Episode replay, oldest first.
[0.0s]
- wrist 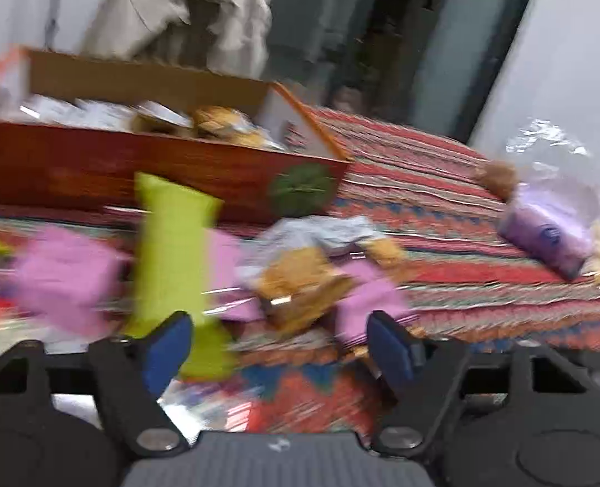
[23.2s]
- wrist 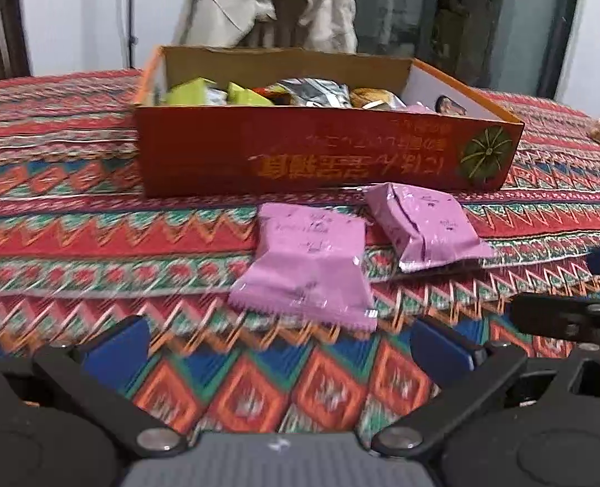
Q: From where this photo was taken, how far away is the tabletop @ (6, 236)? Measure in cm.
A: About 22.0 cm
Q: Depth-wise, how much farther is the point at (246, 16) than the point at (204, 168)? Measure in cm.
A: About 79.2 cm
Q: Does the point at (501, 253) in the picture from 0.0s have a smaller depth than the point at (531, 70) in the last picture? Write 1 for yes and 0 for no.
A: 1
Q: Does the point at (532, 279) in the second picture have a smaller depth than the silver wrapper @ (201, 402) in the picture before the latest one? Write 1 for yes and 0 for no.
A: 0
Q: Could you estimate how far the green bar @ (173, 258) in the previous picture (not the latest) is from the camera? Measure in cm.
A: About 21.5 cm
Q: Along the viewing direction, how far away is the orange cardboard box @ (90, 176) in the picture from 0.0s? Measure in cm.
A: About 25.9 cm
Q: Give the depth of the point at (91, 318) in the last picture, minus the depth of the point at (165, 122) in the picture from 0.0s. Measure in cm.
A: -21.2 cm
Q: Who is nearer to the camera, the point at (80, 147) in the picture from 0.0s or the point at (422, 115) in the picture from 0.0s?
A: The point at (80, 147) in the picture from 0.0s
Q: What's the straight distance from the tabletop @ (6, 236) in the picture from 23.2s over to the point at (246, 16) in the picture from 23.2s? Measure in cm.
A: About 106.9 cm
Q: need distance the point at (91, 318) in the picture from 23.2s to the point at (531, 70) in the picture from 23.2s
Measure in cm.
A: About 279.9 cm
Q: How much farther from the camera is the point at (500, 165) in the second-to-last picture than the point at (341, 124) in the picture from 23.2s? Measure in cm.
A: 36.1 cm
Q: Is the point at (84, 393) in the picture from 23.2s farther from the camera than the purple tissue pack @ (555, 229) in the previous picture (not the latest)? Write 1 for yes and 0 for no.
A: 0
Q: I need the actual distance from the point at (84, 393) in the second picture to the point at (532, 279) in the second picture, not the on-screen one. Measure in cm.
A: About 26.9 cm
